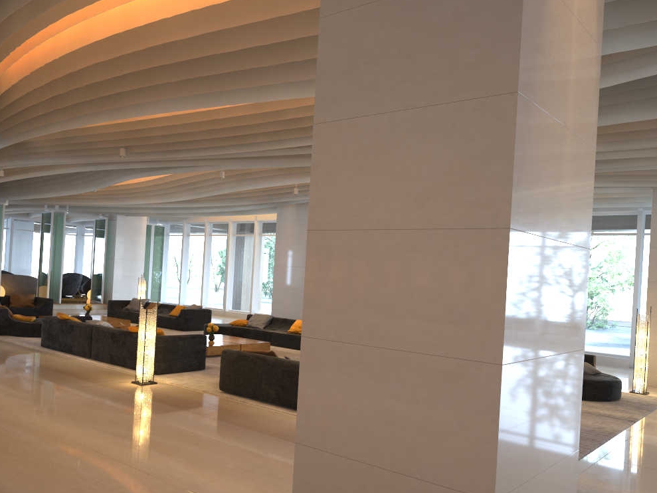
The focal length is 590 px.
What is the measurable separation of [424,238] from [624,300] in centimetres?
1201

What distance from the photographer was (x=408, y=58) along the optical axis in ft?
10.2

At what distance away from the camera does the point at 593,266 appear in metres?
13.6

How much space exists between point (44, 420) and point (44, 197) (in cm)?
1334

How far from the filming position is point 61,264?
20865mm

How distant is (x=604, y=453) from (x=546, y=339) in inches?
138

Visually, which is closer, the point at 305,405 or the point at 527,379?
the point at 527,379

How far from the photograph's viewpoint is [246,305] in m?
21.2

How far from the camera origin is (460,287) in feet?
9.23

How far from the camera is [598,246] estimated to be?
1361 cm

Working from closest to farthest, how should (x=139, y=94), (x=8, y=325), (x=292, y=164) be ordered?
(x=139, y=94), (x=292, y=164), (x=8, y=325)

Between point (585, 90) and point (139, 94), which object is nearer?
point (585, 90)

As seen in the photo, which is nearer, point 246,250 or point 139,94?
point 139,94

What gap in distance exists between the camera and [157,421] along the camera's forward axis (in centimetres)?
614

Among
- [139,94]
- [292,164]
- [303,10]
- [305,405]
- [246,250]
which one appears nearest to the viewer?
[305,405]

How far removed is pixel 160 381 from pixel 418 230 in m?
6.45

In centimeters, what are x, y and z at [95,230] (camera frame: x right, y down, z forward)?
(-887, -58, 2280)

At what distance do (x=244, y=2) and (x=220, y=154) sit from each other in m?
4.66

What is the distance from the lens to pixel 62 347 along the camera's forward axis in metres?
10.6

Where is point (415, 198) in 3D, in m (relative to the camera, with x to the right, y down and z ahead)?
(0.45, -0.25, 3.02)

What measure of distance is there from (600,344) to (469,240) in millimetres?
12215

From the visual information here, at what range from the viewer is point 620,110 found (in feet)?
21.1

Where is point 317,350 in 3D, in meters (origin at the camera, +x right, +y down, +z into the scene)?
(-0.06, 0.60, 3.36)
